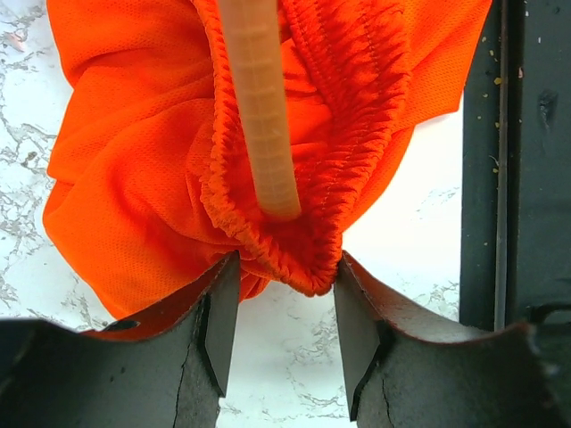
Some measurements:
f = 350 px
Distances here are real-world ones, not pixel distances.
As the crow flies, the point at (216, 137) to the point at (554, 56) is 18 cm.
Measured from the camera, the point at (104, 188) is 16 cm away.
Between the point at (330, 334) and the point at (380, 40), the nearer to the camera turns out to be the point at (380, 40).
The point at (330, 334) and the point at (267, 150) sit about 14 cm from each other.
